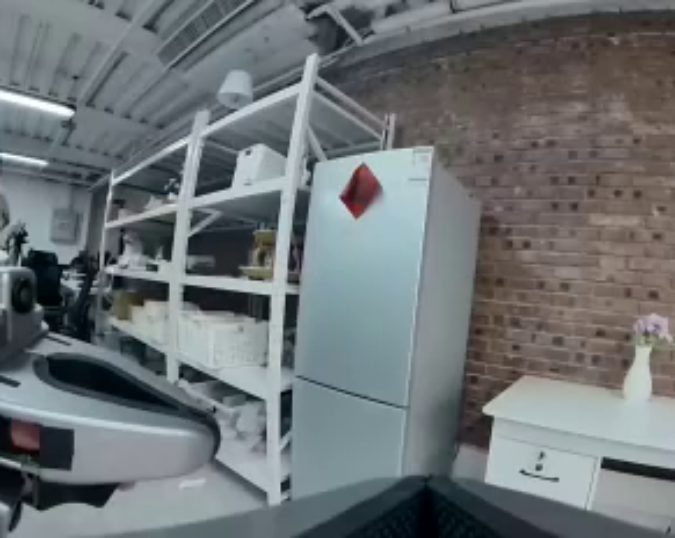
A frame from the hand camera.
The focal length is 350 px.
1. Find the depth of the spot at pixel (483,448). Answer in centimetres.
About 140.6 centimetres.
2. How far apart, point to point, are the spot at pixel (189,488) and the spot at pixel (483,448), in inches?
About 58.1 inches.
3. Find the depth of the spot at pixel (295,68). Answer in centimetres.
About 246.7 centimetres.
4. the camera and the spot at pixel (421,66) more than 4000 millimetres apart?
No.
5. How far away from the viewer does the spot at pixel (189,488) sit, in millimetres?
About 1590 millimetres.
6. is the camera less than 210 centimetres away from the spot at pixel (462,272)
Yes.
